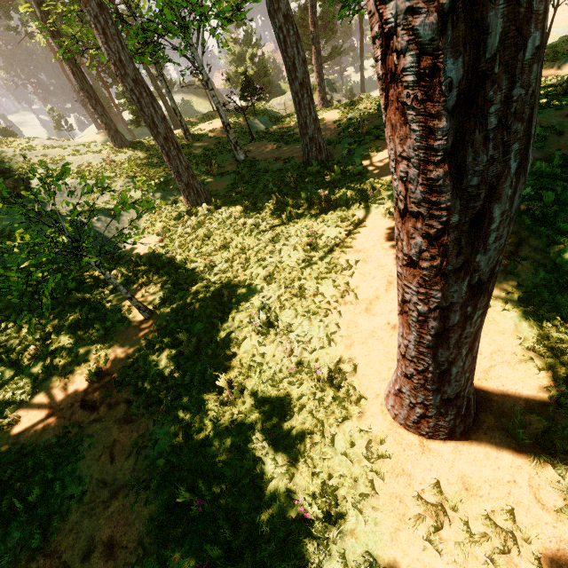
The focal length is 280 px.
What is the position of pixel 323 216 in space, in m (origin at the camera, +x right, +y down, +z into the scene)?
(1.45, -2.49, 10.43)

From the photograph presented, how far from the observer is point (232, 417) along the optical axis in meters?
6.02

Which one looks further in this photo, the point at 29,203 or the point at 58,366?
the point at 29,203

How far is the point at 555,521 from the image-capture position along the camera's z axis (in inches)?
139

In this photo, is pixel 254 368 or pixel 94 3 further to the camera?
pixel 94 3

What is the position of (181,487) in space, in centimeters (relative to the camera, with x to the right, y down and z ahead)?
(-177, 352, 491)

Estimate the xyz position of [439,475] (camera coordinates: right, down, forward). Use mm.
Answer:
(2348, 2883, 4281)

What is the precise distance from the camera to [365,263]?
809cm

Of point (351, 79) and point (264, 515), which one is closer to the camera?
point (264, 515)

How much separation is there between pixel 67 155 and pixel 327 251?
2100 cm

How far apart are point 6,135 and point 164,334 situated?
56.7 meters

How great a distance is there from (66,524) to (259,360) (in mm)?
4677

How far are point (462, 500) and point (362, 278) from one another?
16.2ft

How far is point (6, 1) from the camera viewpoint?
1558 inches

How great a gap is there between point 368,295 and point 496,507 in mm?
4422

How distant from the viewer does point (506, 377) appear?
4.82 m

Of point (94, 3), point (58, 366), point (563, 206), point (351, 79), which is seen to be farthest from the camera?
point (351, 79)

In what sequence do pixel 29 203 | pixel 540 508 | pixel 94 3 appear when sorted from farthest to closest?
pixel 29 203
pixel 94 3
pixel 540 508

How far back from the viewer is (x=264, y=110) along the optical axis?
92.5ft

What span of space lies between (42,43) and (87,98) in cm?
370

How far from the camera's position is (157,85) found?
2847cm

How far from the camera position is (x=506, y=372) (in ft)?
16.0

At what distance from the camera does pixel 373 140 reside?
12805 millimetres
